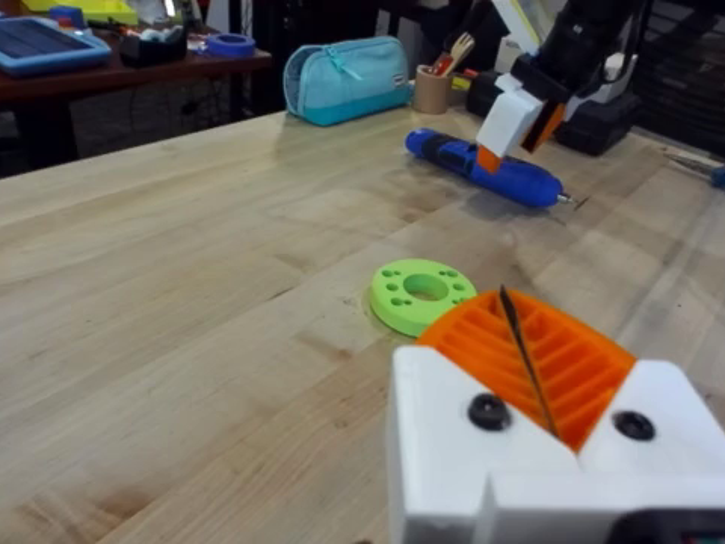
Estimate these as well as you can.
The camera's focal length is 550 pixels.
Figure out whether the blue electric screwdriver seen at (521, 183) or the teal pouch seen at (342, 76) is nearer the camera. Of the teal pouch seen at (342, 76) and the blue electric screwdriver seen at (521, 183), the one in front from the camera's view is the blue electric screwdriver.
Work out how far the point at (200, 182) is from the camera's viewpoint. The depth of the point at (200, 182) is 56.8 centimetres.
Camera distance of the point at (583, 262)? The point at (583, 262) has a depth from the camera of 53.4 centimetres.
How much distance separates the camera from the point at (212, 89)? The range from the camera to the point at (212, 89) is 249.9 centimetres.
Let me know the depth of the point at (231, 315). The point at (231, 315) is at a depth of 41.5 centimetres.
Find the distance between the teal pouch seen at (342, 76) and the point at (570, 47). A string stretched from the teal pouch seen at (342, 76) to the point at (570, 47) would measure 32.7 centimetres.
